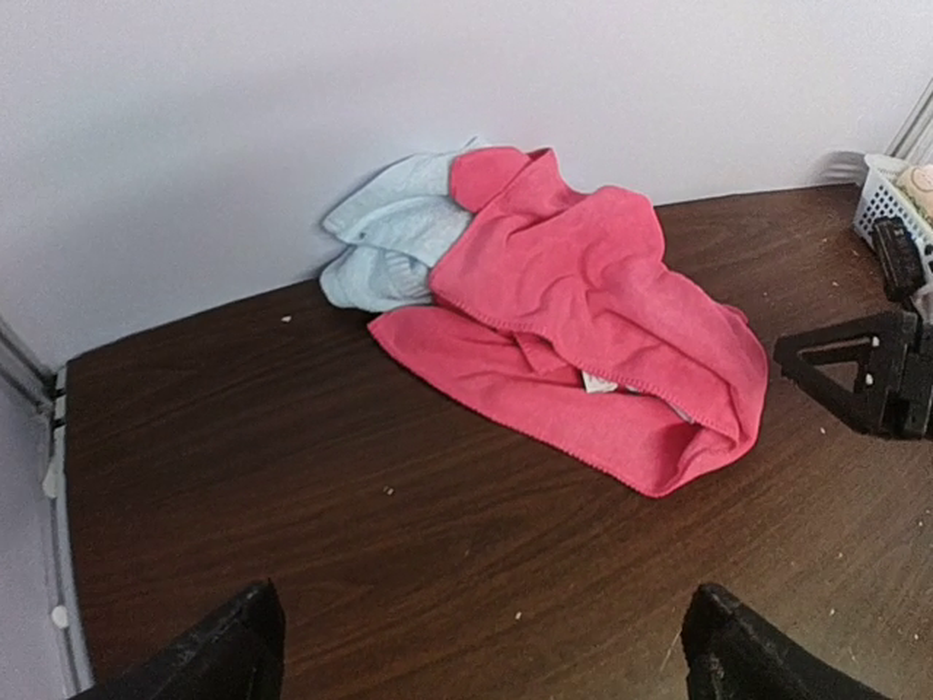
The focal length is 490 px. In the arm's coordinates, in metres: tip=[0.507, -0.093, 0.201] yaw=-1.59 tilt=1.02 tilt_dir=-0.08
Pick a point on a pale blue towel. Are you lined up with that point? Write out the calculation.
Pale blue towel: pixel (400, 222)
Where the gripper would land if lowered vertically: (447, 643)
Error right in the image ~ -0.047 m
Error up in the image ~ 0.259 m
Image right, in the arm's axes = (cos(yaw), sin(yaw)) = (cos(-1.59), sin(-1.59)) = (-0.019, -1.000)
Image up, in the arm's axes = (-sin(yaw), cos(yaw)) = (1.000, -0.019)
Move = error right * image right + error up * image up = -0.047 * (-0.019, -1.000) + 0.259 * (1.000, -0.019) = (0.260, 0.042) m
Target = tip + move = (0.507, -0.093) + (0.260, 0.042) = (0.767, -0.051) m
Length of the move = sqrt(0.260**2 + 0.042**2) = 0.263 m
Lined up (within 0.02 m)? 0.263 >= 0.02, so no
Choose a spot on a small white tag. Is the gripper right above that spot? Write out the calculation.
Small white tag: pixel (594, 385)
Where the gripper would land if lowered vertically: (447, 643)
Error right in the image ~ 0.096 m
Error up in the image ~ 0.170 m
Image right, in the arm's axes = (cos(yaw), sin(yaw)) = (cos(-1.59), sin(-1.59)) = (-0.019, -1.000)
Image up, in the arm's axes = (-sin(yaw), cos(yaw)) = (1.000, -0.019)
Move = error right * image right + error up * image up = 0.096 * (-0.019, -1.000) + 0.170 * (1.000, -0.019) = (0.168, -0.099) m
Target = tip + move = (0.507, -0.093) + (0.168, -0.099) = (0.675, -0.192) m
Length of the move = sqrt(0.168**2 + (-0.099)**2) = 0.195 m
Lined up (within 0.02 m)? 0.195 >= 0.02, so no
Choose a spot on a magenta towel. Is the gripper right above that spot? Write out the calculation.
Magenta towel: pixel (556, 288)
Where the gripper would land if lowered vertically: (447, 643)
Error right in the image ~ 0.064 m
Error up in the image ~ 0.222 m
Image right, in the arm's axes = (cos(yaw), sin(yaw)) = (cos(-1.59), sin(-1.59)) = (-0.019, -1.000)
Image up, in the arm's axes = (-sin(yaw), cos(yaw)) = (1.000, -0.019)
Move = error right * image right + error up * image up = 0.064 * (-0.019, -1.000) + 0.222 * (1.000, -0.019) = (0.221, -0.068) m
Target = tip + move = (0.507, -0.093) + (0.221, -0.068) = (0.728, -0.161) m
Length of the move = sqrt(0.221**2 + (-0.068)**2) = 0.231 m
Lined up (within 0.02 m)? 0.231 >= 0.02, so no
